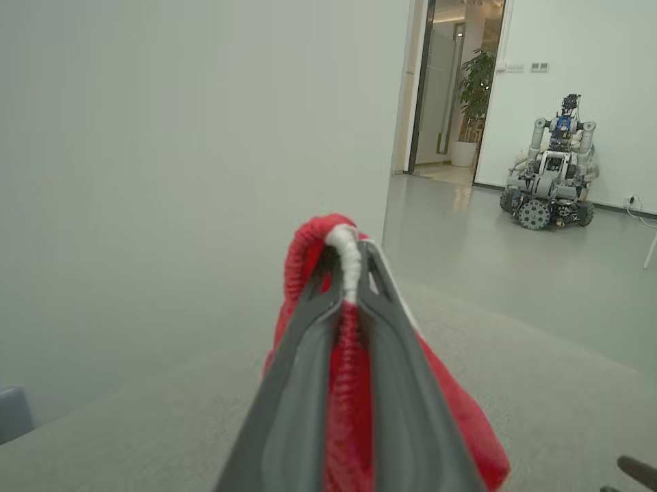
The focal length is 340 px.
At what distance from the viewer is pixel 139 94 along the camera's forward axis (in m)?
0.506

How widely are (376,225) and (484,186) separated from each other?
315.8cm

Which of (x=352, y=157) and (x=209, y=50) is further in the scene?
(x=352, y=157)

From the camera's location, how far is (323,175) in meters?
0.859

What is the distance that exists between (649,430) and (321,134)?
76.1 centimetres

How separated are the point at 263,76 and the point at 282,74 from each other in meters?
0.051

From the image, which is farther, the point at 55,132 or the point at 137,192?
the point at 137,192

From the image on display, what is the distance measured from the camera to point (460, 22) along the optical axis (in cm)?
378.1

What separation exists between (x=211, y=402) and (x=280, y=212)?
513 millimetres

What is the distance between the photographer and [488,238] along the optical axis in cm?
222.8

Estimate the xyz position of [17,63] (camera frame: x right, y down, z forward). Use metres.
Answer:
(-0.385, -0.226, 0.395)

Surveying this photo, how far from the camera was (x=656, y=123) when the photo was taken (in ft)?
8.573

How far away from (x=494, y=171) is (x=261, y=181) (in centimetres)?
356.8

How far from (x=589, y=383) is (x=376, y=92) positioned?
0.825m

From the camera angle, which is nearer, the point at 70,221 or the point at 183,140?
the point at 70,221

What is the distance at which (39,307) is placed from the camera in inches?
19.54

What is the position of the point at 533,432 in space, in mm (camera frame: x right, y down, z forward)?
(201, 183, 320)

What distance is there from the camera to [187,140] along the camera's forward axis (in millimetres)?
581

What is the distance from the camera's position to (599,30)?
105.64 inches

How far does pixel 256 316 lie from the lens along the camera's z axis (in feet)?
2.656

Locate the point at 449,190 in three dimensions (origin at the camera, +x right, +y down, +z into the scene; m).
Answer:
(1.308, -0.602, 3.534)

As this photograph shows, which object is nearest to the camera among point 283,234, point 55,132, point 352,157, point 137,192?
point 55,132

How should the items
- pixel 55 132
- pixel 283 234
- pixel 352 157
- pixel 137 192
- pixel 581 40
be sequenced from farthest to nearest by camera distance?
1. pixel 581 40
2. pixel 352 157
3. pixel 283 234
4. pixel 137 192
5. pixel 55 132
